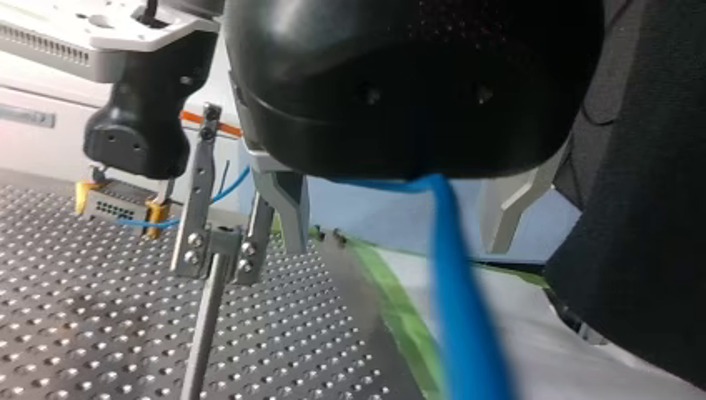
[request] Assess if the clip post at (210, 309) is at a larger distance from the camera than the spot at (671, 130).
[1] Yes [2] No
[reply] [2] No
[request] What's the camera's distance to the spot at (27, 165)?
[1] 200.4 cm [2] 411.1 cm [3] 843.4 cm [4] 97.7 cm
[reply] [4] 97.7 cm
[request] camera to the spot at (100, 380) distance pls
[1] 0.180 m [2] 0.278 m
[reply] [2] 0.278 m
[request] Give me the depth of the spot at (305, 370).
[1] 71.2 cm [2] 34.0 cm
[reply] [2] 34.0 cm
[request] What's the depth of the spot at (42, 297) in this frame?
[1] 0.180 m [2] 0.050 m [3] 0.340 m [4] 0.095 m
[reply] [3] 0.340 m
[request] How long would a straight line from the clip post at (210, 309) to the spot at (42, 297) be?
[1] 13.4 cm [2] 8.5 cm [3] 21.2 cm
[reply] [3] 21.2 cm
